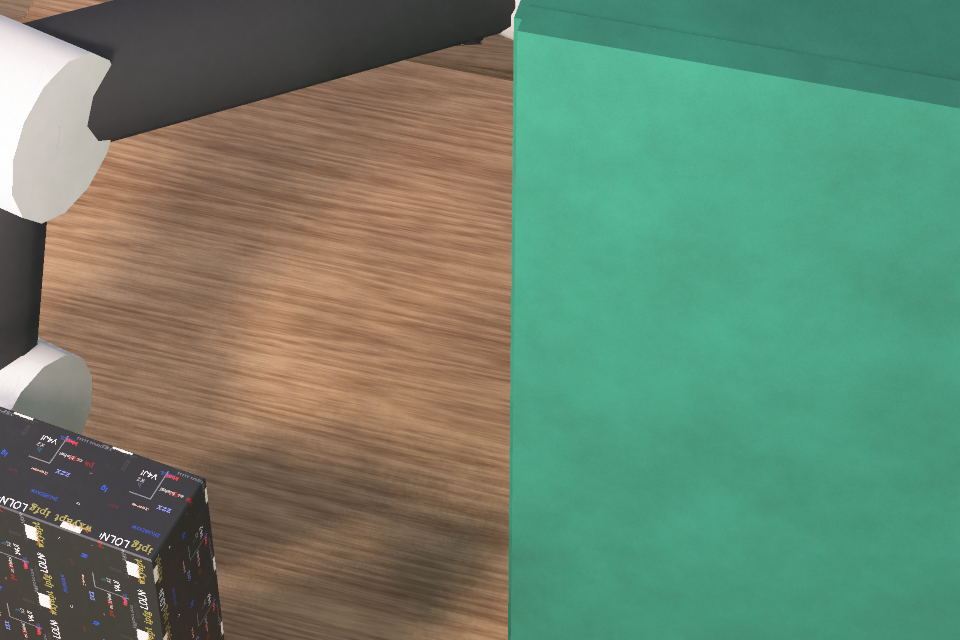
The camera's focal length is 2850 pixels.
In this image, the depth of the spot at x=553, y=164 is roughly 1.24 metres.
The depth of the spot at x=343, y=84 is 2.06 metres.
Along the camera's viewing axis, the spot at x=735, y=55 is 1.17 metres out.
The distance between the lens and the spot at x=232, y=499 is 1.81 metres.
The segment joining the spot at x=343, y=84 and the spot at x=768, y=314 has a length of 0.84 metres.
In this image, the depth of the spot at x=768, y=314 is roughly 1.27 metres.
The estimated depth of the spot at x=399, y=41 from the camera is 1.60 metres.
Relative to the camera, the spot at x=880, y=154 sits at a depth of 1.18 metres.
